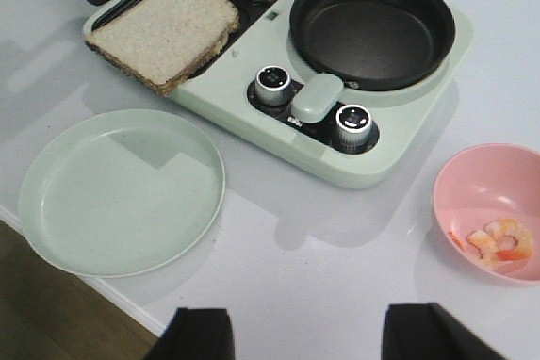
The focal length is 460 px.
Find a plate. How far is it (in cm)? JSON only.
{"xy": [122, 193], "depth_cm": 44.4}
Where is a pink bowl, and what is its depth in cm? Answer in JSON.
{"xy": [491, 183], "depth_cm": 43.6}
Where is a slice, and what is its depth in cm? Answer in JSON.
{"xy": [162, 40], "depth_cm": 45.5}
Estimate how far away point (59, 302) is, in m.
1.170
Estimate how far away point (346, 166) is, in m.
0.402
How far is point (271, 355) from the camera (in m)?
0.381
